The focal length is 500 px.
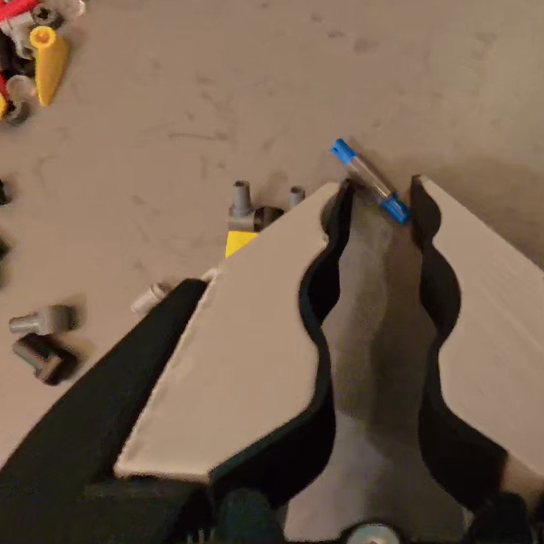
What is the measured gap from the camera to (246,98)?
0.162 m

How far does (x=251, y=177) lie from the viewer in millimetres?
159

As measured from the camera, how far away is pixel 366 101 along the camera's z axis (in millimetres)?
154

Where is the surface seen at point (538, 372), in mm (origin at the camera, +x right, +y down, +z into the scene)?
(41, 16, 71)

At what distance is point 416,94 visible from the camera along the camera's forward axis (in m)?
0.150

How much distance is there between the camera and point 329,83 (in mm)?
157

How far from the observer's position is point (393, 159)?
150mm

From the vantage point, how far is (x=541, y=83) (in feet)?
0.465

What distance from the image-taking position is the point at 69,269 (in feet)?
0.550

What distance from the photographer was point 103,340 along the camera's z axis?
16.3 cm
